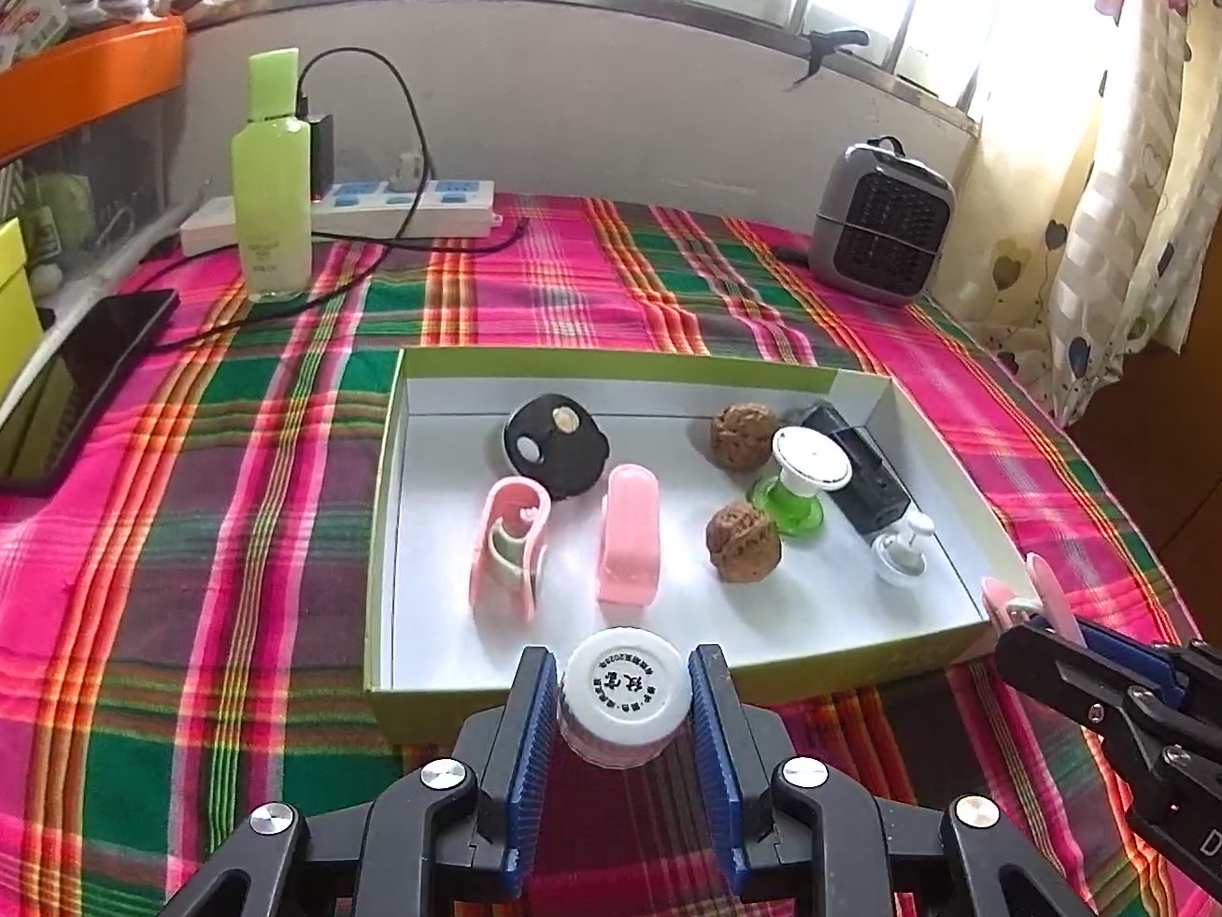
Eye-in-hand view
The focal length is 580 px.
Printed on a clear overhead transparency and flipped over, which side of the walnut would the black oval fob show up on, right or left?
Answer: Right
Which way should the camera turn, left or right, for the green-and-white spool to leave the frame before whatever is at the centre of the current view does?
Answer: Left
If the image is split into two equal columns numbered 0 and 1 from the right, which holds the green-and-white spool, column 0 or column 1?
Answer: Column 0
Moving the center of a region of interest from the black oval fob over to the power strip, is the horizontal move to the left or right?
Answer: Left
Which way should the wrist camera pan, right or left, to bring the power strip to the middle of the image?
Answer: Left
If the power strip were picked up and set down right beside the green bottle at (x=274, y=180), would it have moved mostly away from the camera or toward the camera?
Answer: Toward the camera
